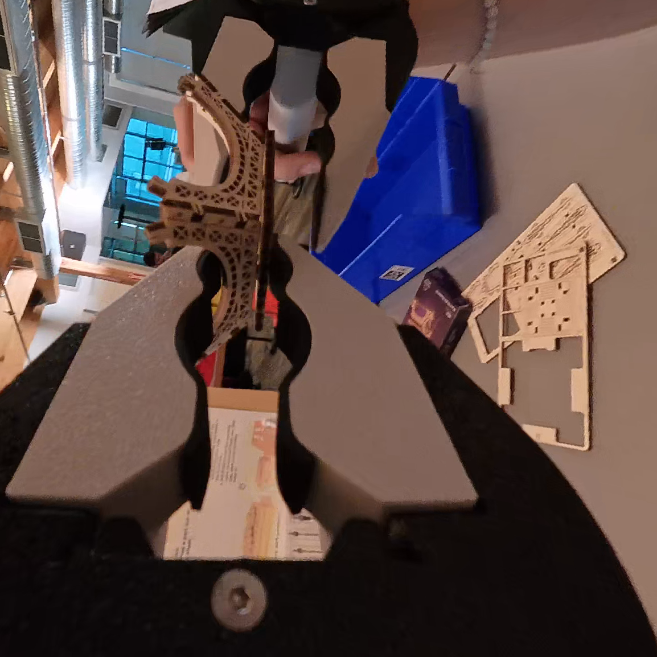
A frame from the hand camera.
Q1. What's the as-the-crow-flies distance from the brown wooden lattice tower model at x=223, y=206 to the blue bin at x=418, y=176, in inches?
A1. That's roughly 25 in.

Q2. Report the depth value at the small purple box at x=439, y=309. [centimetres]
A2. 56 cm from the camera.

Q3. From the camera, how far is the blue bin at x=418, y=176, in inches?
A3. Roughly 27 in.

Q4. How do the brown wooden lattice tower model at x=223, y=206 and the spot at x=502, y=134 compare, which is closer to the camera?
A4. Going with the brown wooden lattice tower model at x=223, y=206.

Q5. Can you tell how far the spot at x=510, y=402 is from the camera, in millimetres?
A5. 471 mm.

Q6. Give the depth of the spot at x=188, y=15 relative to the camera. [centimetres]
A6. Roughly 420 cm.

